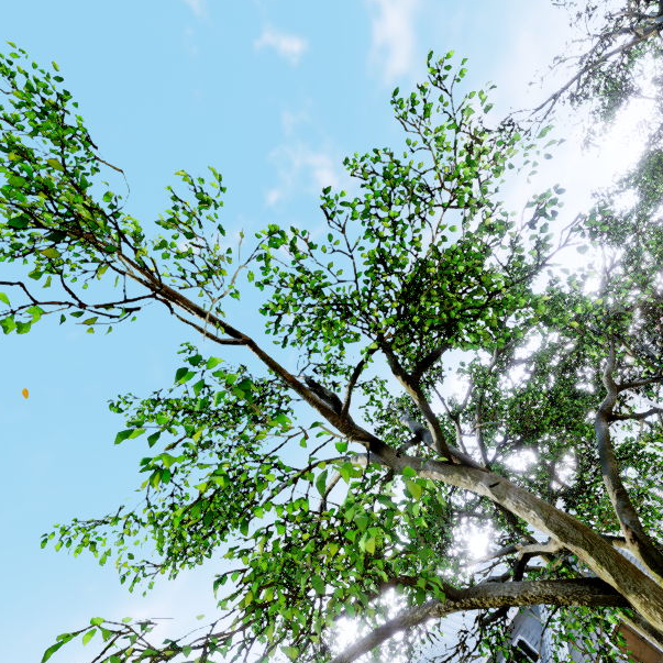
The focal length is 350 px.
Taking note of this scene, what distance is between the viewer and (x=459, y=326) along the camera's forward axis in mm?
5775

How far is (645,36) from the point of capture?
32.1 m

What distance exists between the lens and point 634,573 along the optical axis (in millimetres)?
4124

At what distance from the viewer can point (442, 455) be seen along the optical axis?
233 inches

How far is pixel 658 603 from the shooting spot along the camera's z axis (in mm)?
3894

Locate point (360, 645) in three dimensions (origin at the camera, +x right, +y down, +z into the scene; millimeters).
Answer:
(455, 4944, 5472)

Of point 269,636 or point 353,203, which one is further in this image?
point 353,203

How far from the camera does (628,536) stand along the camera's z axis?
4764 millimetres

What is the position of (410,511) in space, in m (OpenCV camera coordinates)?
(0.56, 1.27, 2.45)

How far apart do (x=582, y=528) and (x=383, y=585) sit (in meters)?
2.72

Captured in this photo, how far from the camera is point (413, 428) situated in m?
7.78

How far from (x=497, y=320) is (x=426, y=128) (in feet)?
11.6

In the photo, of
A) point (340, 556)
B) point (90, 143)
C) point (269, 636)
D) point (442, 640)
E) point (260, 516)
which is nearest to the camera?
point (269, 636)

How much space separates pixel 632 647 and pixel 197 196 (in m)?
28.5

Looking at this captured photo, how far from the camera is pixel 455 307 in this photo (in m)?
5.53

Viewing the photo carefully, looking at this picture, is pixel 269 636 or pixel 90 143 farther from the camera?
pixel 90 143

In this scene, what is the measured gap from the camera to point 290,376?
710 centimetres

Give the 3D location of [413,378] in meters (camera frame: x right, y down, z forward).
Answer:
(1.47, 0.85, 6.25)

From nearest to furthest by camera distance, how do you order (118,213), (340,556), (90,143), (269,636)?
(269,636) < (340,556) < (118,213) < (90,143)

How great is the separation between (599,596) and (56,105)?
1035cm

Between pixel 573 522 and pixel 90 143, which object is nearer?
pixel 573 522

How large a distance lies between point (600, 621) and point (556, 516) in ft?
11.1

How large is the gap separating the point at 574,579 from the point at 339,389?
266 inches
